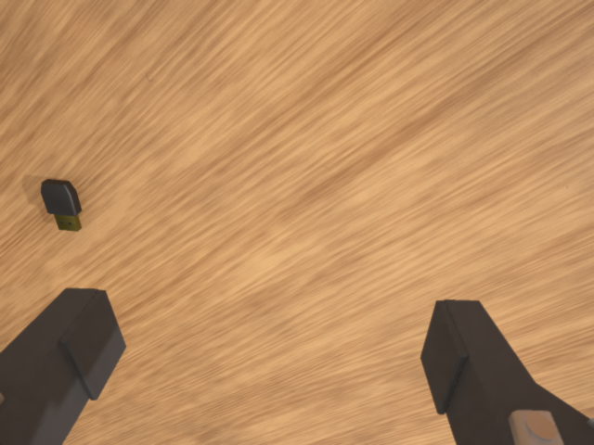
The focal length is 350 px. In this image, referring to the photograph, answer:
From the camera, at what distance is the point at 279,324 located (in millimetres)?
254

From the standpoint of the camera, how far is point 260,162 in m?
0.190

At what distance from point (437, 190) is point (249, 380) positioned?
0.701 ft

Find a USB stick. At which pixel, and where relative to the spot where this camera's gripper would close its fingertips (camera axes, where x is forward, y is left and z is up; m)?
(62, 203), offset (0.104, 0.128, 0.040)

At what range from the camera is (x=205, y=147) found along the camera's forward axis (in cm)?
18.7

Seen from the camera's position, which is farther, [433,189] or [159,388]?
[159,388]

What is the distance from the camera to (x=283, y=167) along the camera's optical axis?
0.190 metres

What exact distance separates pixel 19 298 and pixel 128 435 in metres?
0.186

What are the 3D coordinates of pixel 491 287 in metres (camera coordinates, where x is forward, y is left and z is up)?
(0.224, -0.125, -0.042)

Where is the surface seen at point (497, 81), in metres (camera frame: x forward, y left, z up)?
(0.161, -0.092, 0.065)

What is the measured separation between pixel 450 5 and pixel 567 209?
0.127 metres

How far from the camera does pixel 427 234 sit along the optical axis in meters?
0.207

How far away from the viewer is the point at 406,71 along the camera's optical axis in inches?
6.37

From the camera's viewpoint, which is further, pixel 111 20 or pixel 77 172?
pixel 77 172

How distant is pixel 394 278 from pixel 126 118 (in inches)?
7.14

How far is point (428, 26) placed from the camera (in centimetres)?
15.2

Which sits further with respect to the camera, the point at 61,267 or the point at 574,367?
the point at 574,367

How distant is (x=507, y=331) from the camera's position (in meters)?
0.244
